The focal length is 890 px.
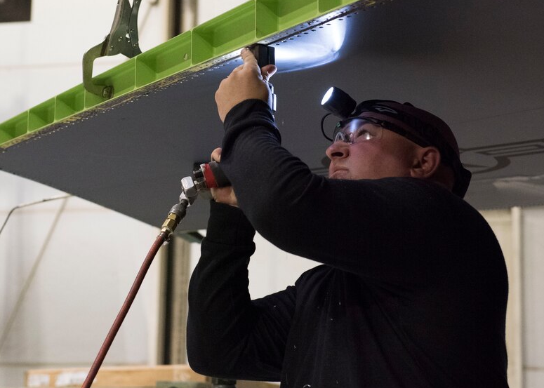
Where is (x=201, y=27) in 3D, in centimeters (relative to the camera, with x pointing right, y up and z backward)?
(-20, 47, -250)

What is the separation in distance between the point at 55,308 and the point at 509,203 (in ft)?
15.4

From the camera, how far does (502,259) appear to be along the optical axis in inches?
87.9

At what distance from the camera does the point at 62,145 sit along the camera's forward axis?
10.8 feet

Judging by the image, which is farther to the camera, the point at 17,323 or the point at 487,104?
the point at 17,323

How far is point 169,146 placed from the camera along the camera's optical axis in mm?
3287

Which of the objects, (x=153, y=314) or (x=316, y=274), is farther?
(x=153, y=314)

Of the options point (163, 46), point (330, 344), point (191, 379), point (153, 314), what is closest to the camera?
point (330, 344)

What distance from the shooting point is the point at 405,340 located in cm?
206

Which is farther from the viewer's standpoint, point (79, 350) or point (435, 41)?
point (79, 350)

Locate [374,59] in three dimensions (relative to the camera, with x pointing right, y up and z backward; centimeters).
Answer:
(29, 37, -249)

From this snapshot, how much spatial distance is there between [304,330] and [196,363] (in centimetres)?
40

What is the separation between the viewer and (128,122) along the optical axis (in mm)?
3030

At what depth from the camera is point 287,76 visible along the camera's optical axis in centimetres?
263

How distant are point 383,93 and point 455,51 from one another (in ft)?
1.40

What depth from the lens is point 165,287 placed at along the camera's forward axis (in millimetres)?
7534

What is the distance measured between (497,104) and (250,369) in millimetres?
1114

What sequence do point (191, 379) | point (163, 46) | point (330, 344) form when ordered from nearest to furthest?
point (330, 344)
point (163, 46)
point (191, 379)

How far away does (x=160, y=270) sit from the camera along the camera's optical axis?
24.6ft

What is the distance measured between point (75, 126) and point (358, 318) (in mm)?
1394

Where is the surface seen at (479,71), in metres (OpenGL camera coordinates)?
(0.58, 0.35, -2.52)

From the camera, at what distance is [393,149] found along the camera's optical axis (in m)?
2.31

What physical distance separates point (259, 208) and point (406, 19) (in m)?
0.63
